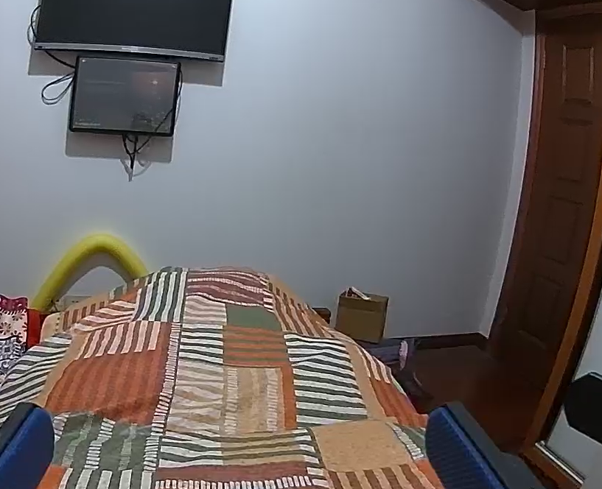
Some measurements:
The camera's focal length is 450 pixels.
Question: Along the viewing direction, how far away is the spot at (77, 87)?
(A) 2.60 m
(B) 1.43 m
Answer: (B)

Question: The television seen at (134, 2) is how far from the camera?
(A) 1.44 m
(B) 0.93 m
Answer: (A)

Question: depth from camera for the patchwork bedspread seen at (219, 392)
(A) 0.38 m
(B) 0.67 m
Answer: (B)

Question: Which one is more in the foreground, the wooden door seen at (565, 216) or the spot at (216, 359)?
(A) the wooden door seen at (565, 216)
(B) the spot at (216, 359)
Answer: (B)

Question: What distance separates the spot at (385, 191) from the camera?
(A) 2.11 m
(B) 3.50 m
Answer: (A)

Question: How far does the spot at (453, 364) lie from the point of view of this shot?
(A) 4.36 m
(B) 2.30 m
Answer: (B)

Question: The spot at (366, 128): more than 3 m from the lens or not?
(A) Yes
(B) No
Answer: (B)

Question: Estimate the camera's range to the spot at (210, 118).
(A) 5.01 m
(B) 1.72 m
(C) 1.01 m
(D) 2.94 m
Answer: (B)

